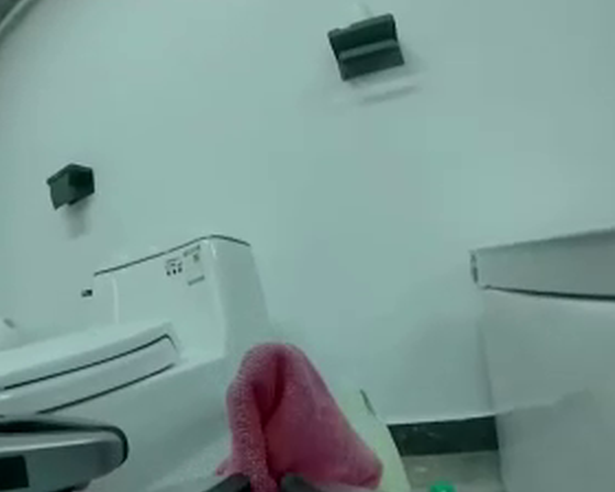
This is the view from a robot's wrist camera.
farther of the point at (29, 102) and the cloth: the point at (29, 102)
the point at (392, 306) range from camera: 31.0 inches
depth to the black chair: no black chair visible
